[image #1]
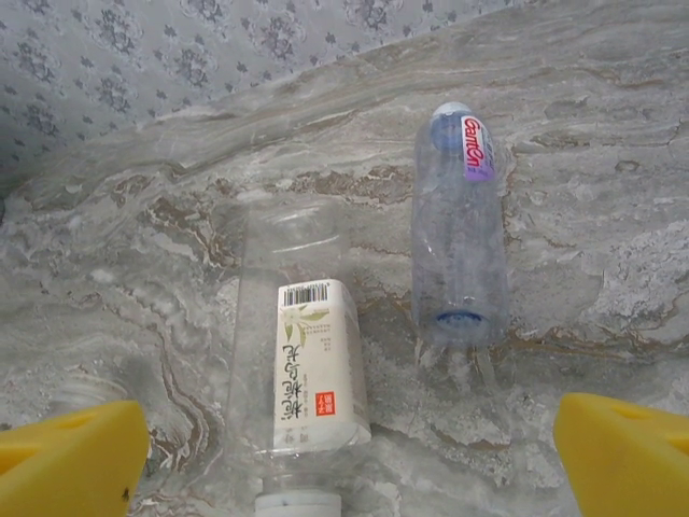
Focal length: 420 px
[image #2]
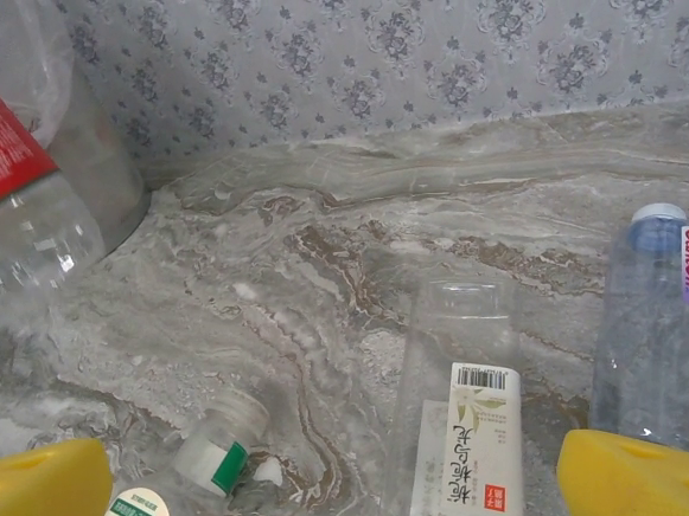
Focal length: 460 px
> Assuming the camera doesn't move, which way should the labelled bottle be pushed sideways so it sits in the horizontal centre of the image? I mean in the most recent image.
left
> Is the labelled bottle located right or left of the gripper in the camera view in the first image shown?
right
